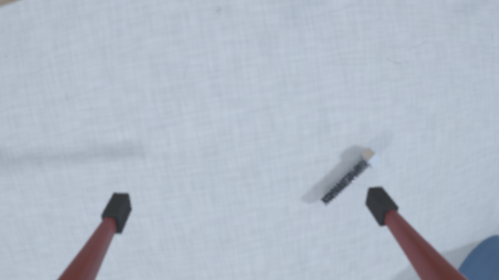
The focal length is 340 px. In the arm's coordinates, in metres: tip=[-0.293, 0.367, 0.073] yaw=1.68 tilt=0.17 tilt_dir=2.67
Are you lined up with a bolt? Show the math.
Bolt: pixel (352, 175)
Going straight down, the gripper lands at: (231, 153)
Gap right in the picture ≈ 0.079 m
Gap up in the picture ≈ -0.016 m
Picture right, in the arm's axes = (cos(yaw), sin(yaw)) = (cos(1.68), sin(1.68)) = (-0.109, 0.994)
Picture up, in the arm's axes = (-sin(yaw), cos(yaw)) = (-0.994, -0.109)
Move = gap right × picture right + gap up × picture up = 0.079 × (-0.109, 0.994) + (-0.016) × (-0.994, -0.109) = (0.007, 0.080) m
New position = tip + move = (-0.293, 0.367) + (0.007, 0.080) = (-0.286, 0.447) m
Distance to move = √(0.007² + 0.080²) = 0.080 m
Lined up (within 0.02 m)? 0.080 ≥ 0.02, so no
